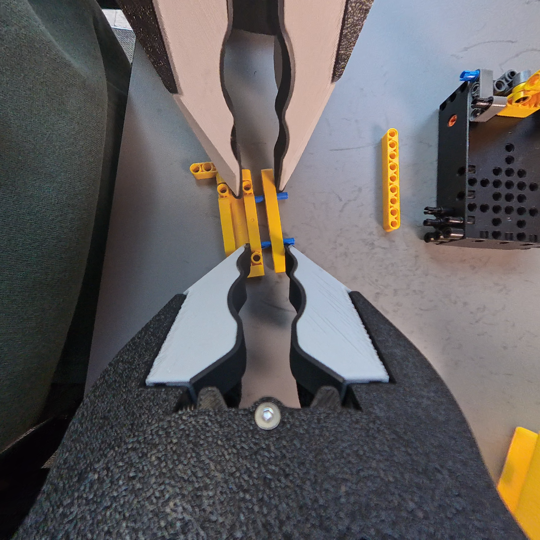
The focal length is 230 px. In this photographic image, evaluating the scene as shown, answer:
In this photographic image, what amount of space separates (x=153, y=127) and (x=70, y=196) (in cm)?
7.7

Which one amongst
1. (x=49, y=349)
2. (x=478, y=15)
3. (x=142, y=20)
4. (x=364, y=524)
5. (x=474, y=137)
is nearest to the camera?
(x=364, y=524)

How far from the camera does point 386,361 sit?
2.68 inches

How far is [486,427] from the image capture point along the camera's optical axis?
6.20 inches

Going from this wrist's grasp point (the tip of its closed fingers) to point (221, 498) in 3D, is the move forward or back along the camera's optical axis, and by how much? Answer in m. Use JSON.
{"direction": "back", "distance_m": 0.112}

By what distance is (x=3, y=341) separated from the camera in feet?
0.332

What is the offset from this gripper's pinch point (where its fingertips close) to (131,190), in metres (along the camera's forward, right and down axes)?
(0.003, -0.095, -0.040)

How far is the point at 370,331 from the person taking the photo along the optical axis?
77mm

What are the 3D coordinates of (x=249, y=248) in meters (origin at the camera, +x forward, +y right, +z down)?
(0.135, -0.013, -0.013)

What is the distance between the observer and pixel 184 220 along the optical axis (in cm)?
15.6

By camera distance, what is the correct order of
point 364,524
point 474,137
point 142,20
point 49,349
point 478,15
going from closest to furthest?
point 364,524, point 142,20, point 49,349, point 474,137, point 478,15

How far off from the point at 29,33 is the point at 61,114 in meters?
0.032

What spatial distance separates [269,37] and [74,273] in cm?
20.7

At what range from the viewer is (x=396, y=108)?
0.552 ft

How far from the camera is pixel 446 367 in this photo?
0.159 meters

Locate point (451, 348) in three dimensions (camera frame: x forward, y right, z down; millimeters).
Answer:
(160, 128, 56)

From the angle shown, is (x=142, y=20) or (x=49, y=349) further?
(x=49, y=349)

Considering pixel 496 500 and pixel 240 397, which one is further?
pixel 240 397

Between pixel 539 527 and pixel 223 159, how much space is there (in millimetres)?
254

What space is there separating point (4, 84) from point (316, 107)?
0.137 m

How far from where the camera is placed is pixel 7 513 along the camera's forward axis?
127mm

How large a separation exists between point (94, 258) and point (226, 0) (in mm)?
154

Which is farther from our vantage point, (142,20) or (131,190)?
(131,190)

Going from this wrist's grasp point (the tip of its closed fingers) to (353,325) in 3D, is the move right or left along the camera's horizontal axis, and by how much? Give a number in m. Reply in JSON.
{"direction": "right", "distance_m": 0.029}

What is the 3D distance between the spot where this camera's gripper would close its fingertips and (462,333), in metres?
0.149

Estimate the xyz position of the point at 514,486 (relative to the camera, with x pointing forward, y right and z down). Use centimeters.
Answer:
(14.5, 15.6, 13.8)

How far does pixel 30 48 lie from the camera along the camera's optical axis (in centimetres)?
10.3
